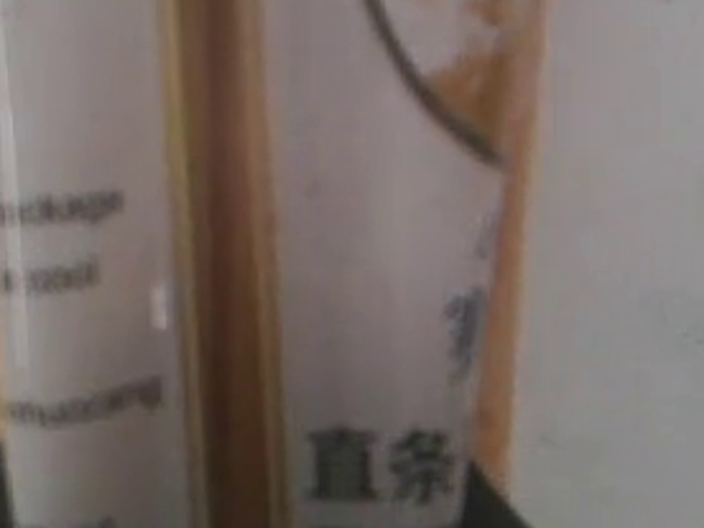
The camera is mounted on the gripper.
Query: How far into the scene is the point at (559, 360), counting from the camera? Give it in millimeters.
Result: 155 mm
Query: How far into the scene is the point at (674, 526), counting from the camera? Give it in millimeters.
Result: 160 mm
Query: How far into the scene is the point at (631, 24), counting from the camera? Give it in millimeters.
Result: 144 mm
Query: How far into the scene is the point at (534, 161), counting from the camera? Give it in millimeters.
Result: 149 mm
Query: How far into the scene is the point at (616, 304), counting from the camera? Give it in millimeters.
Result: 153 mm
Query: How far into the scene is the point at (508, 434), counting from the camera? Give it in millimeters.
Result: 158 mm
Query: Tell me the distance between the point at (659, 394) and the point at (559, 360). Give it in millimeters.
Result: 12 mm
